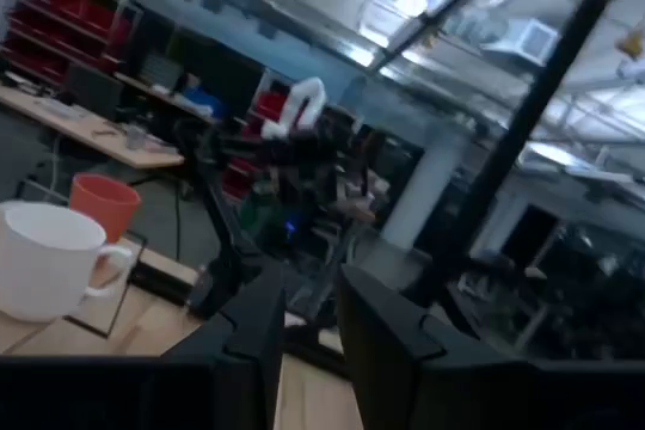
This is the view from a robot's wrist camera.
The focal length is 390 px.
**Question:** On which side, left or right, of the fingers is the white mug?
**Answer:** left

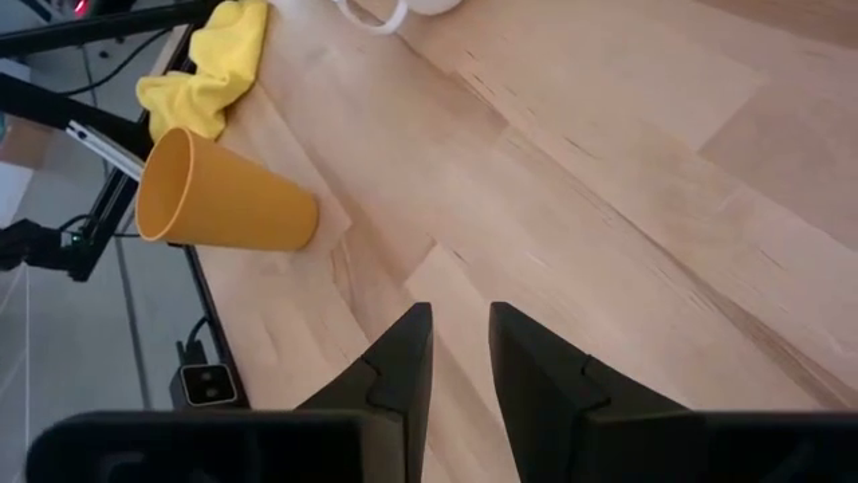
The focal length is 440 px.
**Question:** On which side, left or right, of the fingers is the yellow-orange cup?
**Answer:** left

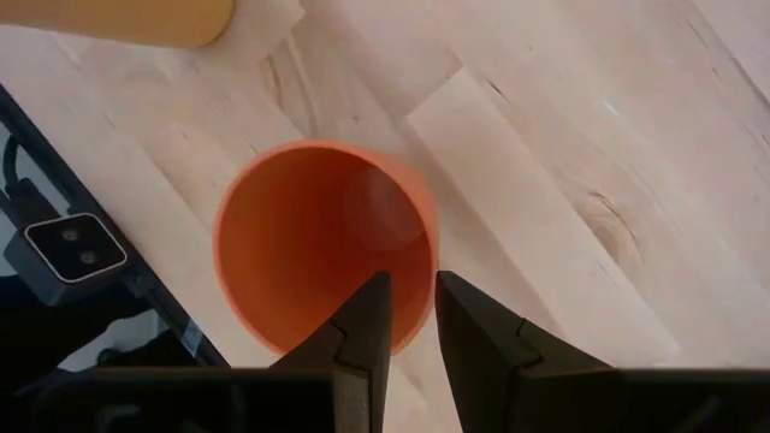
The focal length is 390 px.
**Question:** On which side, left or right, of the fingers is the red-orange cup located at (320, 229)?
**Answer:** left

